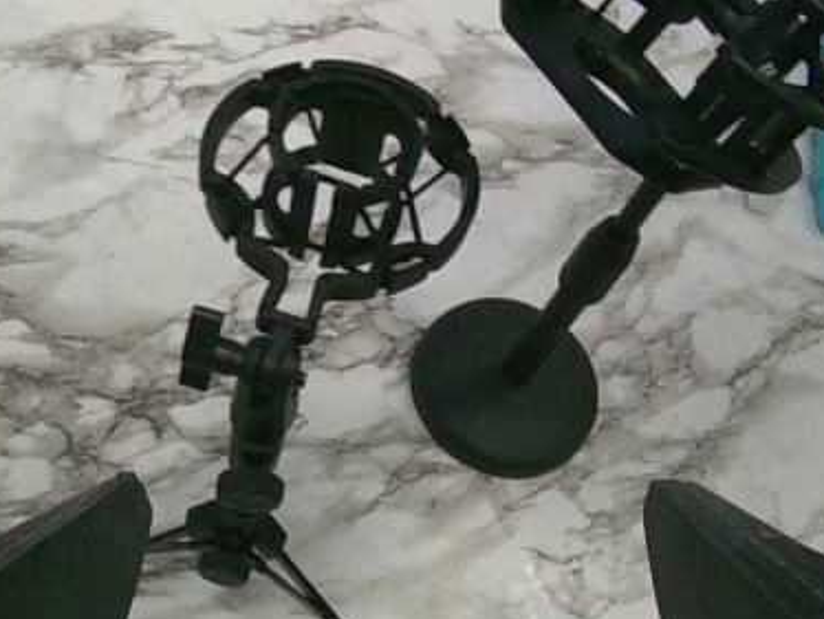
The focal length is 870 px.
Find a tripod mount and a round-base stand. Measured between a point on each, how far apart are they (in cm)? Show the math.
Tripod mount: pixel (307, 192), depth ~ 27.9 cm
Round-base stand: pixel (512, 430), depth ~ 47.2 cm
Difference across the image ~ 11.8 cm
Depth difference = 47.2 - 27.9 = 19.3 cm
Straight-line distance = sqrt(difference across the image**2 + depth difference**2) = sqrt(11.8**2 + 19.3**2) = 22.6 cm
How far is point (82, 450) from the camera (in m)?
0.42
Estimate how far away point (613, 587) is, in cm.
46.2
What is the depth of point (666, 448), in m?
0.51
